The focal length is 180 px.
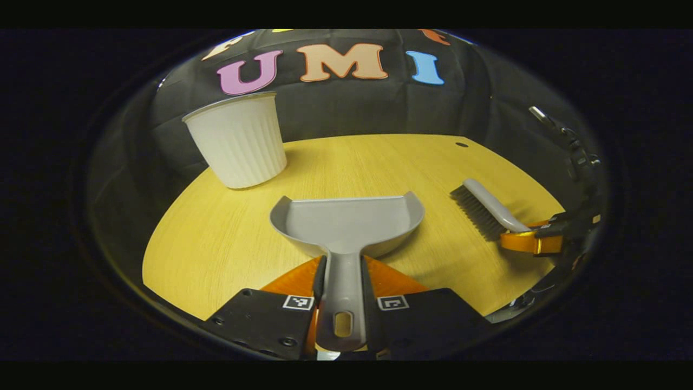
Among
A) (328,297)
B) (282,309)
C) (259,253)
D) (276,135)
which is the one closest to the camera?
(282,309)

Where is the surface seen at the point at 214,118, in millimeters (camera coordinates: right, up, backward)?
(-228, 156, -206)

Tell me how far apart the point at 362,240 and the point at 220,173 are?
33.7cm

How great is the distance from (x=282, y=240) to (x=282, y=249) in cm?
1.8

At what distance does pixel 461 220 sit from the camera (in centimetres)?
22.2

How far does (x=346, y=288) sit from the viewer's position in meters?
0.105

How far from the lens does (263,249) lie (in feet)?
0.678

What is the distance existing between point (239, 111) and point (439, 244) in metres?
0.393

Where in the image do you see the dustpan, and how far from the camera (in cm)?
[347, 224], 22.3 cm

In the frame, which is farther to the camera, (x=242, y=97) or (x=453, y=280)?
(x=242, y=97)

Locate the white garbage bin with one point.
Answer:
[238,141]

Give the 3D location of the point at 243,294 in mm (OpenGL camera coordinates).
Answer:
(-54, -58, -66)

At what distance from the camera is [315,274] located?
4.17 inches

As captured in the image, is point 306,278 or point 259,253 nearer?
point 306,278

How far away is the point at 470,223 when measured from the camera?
0.213m

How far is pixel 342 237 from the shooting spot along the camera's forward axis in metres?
0.205

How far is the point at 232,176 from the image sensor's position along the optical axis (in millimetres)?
315

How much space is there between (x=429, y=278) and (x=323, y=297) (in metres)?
0.127

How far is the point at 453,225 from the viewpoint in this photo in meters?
0.215
